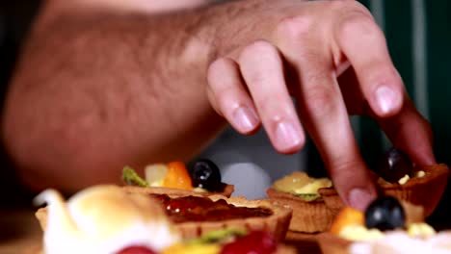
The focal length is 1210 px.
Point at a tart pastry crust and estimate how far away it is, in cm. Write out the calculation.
Pixel: (207, 226)
Opposite edges: (39, 209), (290, 218)
Span in pixels = sqrt((290 - 39)**2 + (218 - 209)**2) = 251 px
Physical span ~ 11.4 cm
Distance = focal length * physical span / span in pixels = 1210 * 11.4 / 251 = 55.0 cm
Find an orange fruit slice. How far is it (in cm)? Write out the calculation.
Pixel: (347, 219)
Opposite edges: (330, 230), (362, 213)
Span in pixels = sqrt((362 - 330)**2 + (230 - 213)**2) = 36 px
Physical span ~ 1.7 cm
Distance = focal length * physical span / span in pixels = 1210 * 1.7 / 36 = 57.1 cm
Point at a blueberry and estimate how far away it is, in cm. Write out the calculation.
Pixel: (384, 214)
Opposite edges: (365, 215), (405, 214)
Span in pixels = sqrt((405 - 365)**2 + (215 - 214)**2) = 40 px
Physical span ~ 1.7 cm
Distance = focal length * physical span / span in pixels = 1210 * 1.7 / 40 = 51.4 cm
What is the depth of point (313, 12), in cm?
65.7
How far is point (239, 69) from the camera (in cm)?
64.8
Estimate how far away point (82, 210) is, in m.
0.472
